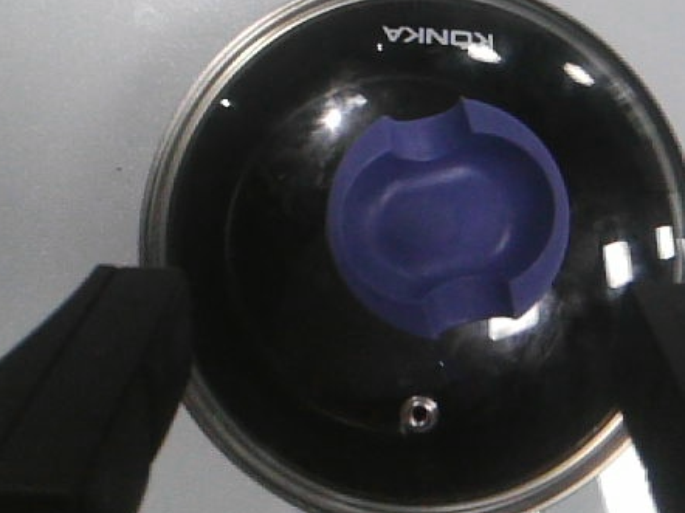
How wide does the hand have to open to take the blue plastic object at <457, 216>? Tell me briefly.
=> That'd be about 0.061 meters.
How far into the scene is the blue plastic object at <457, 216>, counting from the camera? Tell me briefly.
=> 0.193 meters from the camera.
